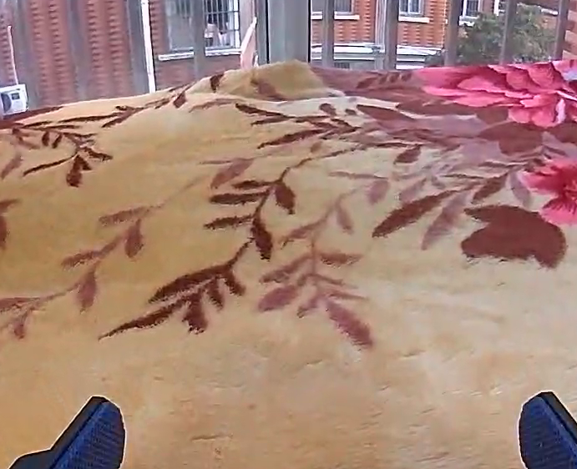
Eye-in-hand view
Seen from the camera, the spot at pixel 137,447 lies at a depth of 21.3cm.
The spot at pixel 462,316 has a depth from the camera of 30.5cm.
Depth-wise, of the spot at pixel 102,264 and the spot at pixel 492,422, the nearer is the spot at pixel 492,422.
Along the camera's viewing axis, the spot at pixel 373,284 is 34.5cm out.
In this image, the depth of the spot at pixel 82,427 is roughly 9.6cm.
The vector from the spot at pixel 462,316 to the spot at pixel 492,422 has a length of 9.9cm.
